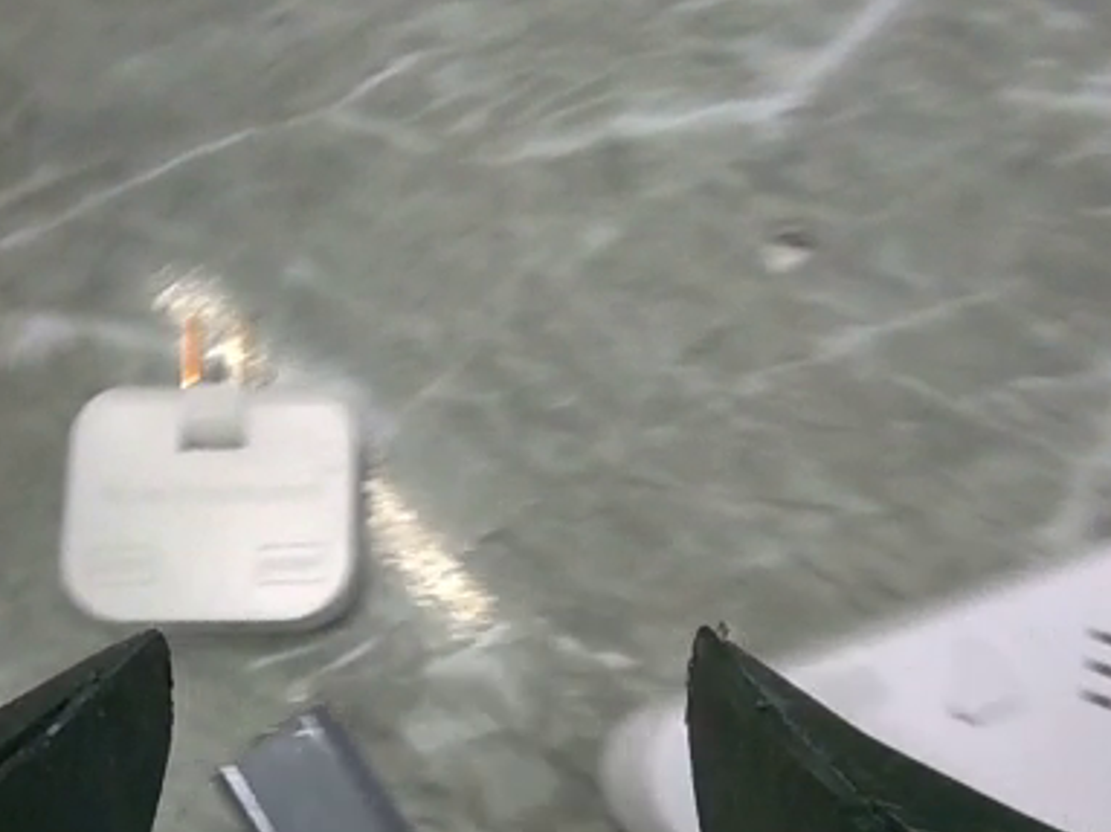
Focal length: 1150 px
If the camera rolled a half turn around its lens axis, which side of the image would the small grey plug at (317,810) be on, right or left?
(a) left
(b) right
(b) right

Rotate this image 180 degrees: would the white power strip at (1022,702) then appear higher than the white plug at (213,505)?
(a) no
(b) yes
(b) yes

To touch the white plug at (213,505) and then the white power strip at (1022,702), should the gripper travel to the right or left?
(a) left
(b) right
(b) right

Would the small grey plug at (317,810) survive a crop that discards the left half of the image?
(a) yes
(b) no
(b) no

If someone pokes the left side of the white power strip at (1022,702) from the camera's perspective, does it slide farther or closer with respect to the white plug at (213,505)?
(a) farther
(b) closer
(a) farther

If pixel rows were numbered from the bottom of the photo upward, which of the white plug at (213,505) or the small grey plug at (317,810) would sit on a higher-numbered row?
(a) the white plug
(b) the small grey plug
(a) the white plug

